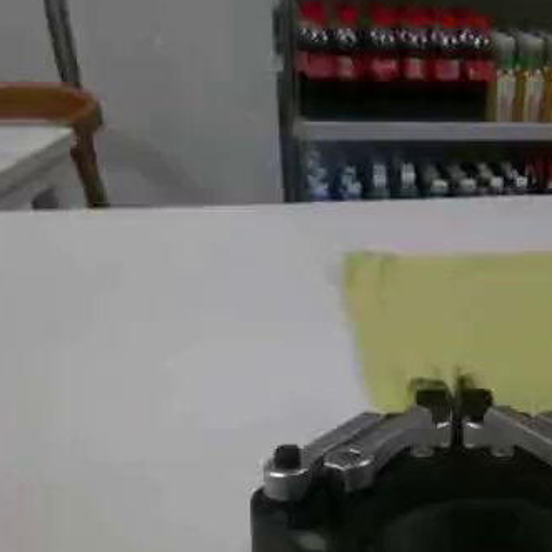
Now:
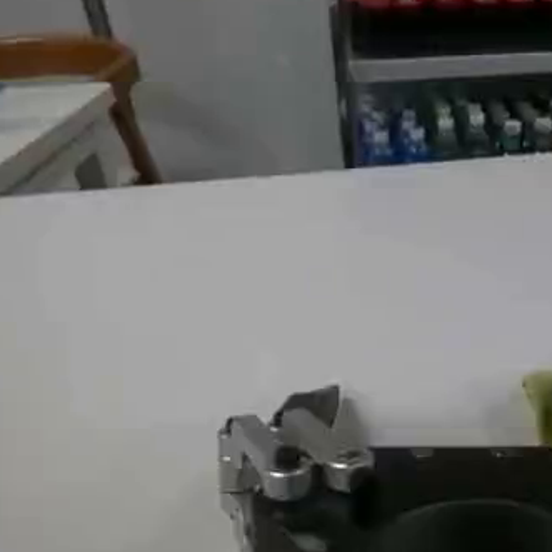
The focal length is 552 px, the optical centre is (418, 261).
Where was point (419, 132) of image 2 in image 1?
[356, 186]
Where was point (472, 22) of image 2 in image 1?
[405, 94]
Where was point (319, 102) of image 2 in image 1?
[272, 157]
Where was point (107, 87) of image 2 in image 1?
[71, 131]
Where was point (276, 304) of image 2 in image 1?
[180, 288]
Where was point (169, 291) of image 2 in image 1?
[101, 278]
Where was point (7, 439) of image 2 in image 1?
out of view
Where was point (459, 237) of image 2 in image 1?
[329, 252]
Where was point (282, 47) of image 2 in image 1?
[240, 106]
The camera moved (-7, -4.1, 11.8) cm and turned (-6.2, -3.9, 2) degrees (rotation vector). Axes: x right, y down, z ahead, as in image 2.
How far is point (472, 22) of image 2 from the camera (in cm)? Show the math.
Match in image 1: (405, 94)
Lens distortion: small
Without the rotation = (405, 94) rotated by (6.2, 3.9, -2) degrees = (436, 26)
Shift in x = 436 - 472 = -36 px
Pixels from centre = 436 - 418 = 18 px
Depth = (focal length * move right - pixels from centre * move ahead) / shift = (552 * (-7) - 18 * 11.8) / (-36) = (-3864 - 212.4) / (-36) = -4076.4 / (-36) = 113.2 cm
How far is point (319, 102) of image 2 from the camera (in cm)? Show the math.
Match in image 1: (272, 157)
Lens distortion: small
Without the rotation = (272, 157) rotated by (6.2, 3.9, -2) degrees = (304, 100)
Shift in x = 304 - 319 = -15 px
Pixels from centre = 304 - 418 = -114 px
Depth = (focal length * move right - pixels from centre * move ahead) / shift = (552 * (-7) - (-114) * 11.8) / (-15) = (-3864 - (-1345.2)) / (-15) = -2518.8 / (-15) = 167.9 cm
